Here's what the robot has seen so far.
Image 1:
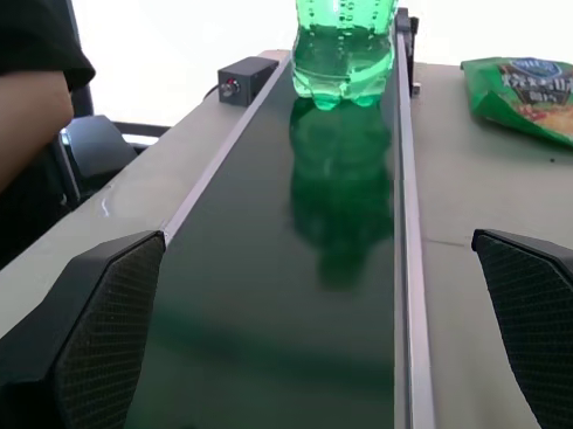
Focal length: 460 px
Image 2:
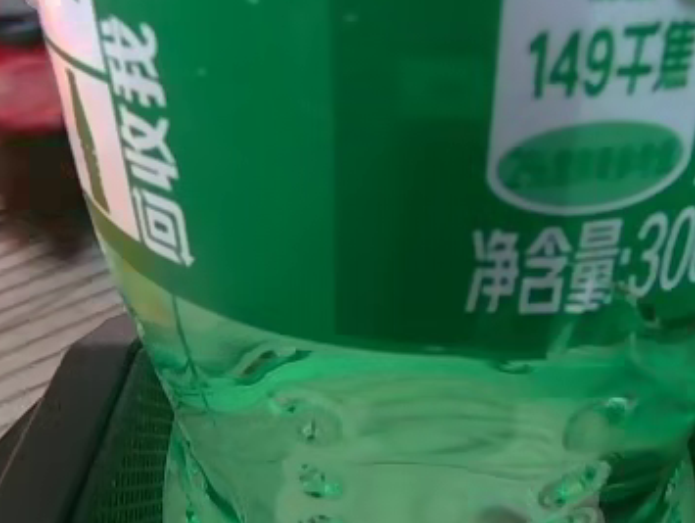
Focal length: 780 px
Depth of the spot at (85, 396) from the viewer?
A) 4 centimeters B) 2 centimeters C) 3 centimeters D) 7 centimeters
D
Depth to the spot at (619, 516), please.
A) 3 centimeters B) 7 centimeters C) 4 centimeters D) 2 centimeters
B
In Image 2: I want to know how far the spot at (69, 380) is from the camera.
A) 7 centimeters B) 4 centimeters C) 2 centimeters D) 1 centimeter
A
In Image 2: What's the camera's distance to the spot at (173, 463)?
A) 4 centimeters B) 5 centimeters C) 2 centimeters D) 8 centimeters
D
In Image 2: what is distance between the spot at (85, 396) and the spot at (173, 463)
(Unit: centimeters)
1 centimeter
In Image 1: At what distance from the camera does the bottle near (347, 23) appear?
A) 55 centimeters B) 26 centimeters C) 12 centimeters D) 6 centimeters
B
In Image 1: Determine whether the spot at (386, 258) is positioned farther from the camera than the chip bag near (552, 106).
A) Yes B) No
B
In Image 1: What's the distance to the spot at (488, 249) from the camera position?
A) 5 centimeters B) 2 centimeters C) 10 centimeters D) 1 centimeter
C
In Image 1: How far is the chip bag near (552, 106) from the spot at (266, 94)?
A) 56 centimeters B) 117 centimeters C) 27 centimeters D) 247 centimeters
C
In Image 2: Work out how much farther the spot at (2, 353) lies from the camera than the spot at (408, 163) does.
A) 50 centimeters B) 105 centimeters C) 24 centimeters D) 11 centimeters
C
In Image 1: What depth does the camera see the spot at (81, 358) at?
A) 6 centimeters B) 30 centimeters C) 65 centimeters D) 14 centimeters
A
